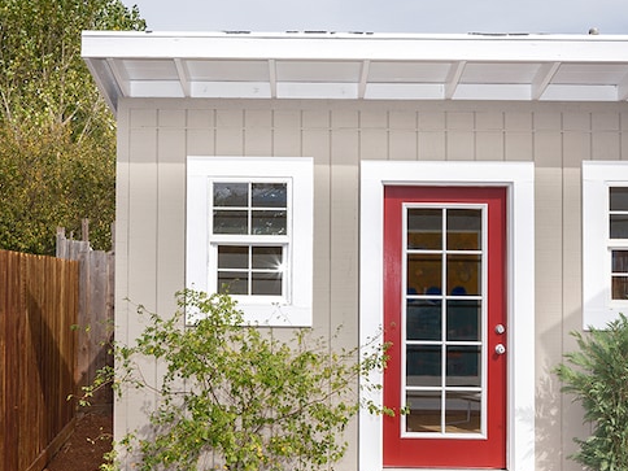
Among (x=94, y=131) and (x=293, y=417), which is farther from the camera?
(x=94, y=131)

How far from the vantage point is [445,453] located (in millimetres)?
5394

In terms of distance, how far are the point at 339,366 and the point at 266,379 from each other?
1005 millimetres

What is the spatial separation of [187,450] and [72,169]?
1142 centimetres

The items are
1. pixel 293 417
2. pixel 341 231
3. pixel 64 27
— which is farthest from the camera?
pixel 64 27

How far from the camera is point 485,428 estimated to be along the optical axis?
17.7 ft

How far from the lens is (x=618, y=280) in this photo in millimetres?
5509

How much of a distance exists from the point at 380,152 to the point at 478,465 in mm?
2266

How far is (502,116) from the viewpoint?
548 centimetres

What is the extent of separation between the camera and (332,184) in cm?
538

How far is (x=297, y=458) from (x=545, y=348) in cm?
186

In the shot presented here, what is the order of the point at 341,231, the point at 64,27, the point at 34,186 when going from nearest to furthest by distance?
the point at 341,231 < the point at 34,186 < the point at 64,27

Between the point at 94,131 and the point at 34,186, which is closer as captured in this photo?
the point at 34,186

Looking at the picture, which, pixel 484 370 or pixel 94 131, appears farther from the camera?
pixel 94 131

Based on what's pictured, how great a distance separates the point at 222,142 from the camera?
17.6 ft

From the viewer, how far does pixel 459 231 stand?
550cm

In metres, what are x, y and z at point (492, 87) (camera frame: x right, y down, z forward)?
(1.23, -1.02, 5.48)

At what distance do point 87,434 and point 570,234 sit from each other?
17.9ft

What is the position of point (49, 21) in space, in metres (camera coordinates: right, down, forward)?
(-6.14, -4.97, 18.28)

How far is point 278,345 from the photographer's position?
208 inches

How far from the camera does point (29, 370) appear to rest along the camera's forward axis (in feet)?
19.9

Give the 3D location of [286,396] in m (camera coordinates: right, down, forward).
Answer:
(-0.17, 1.00, 4.85)

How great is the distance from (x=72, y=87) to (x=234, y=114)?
528 inches
